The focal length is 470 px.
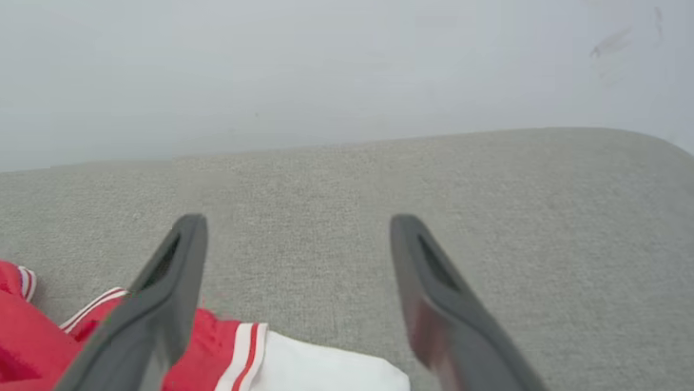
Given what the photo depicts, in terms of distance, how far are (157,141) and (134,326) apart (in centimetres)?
60.7

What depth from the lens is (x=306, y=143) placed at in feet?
2.105

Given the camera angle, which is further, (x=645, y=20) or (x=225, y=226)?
(x=645, y=20)

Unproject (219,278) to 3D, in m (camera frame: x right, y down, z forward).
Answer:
(-0.082, 0.053, 0.291)

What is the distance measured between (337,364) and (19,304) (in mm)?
174

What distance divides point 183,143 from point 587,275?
1.695ft

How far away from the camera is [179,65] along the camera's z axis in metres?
0.572

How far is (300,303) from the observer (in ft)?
0.895

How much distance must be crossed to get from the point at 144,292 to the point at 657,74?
0.710 meters

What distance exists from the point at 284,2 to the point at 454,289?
0.526 metres

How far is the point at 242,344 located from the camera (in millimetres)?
237

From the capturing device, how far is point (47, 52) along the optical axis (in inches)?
21.72

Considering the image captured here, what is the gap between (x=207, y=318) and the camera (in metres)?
0.251

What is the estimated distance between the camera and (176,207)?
1.183 feet

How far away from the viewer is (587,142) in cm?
45.0

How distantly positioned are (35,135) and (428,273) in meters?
0.697

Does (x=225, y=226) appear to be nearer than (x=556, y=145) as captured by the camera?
Yes

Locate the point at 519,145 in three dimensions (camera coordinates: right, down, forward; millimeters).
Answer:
(155, -46, 441)

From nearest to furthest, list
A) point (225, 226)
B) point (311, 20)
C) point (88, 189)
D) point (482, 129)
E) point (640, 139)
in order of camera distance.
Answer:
point (225, 226) < point (88, 189) < point (640, 139) < point (311, 20) < point (482, 129)

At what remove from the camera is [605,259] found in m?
0.305

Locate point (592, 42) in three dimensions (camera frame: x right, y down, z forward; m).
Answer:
(0.296, -0.186, 0.596)

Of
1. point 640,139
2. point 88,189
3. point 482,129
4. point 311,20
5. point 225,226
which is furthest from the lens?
point 482,129

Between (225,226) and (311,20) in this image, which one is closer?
(225,226)
